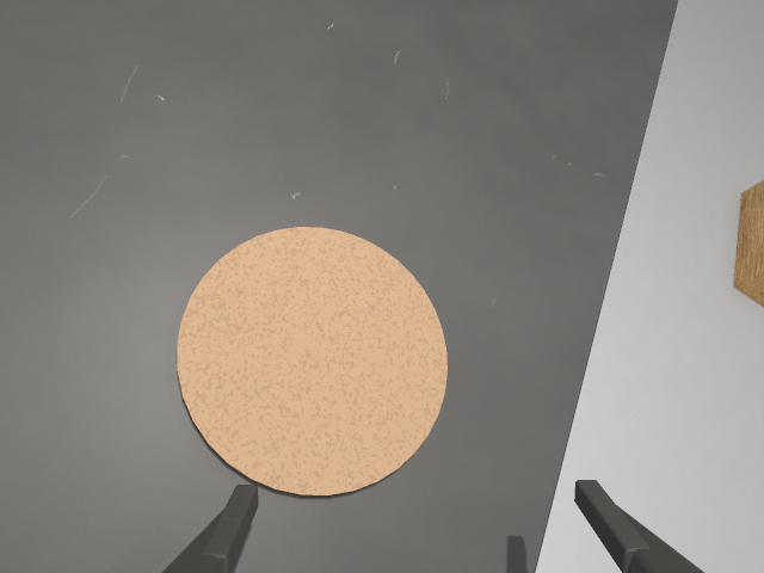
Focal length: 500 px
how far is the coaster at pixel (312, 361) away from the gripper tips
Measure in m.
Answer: Looks like 0.062 m.
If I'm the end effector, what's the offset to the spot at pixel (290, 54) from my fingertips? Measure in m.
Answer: 0.054 m left, 0.157 m up and 0.124 m forward in the hand's frame.
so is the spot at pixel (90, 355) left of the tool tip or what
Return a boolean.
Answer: true
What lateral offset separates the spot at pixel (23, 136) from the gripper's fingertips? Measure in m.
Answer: 0.143 m left to line up with the spot at pixel (23, 136).
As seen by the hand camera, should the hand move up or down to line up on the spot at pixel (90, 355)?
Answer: The answer is up.
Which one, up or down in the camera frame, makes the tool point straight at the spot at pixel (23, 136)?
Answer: Shift up.
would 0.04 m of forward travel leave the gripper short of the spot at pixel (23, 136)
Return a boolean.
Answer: true
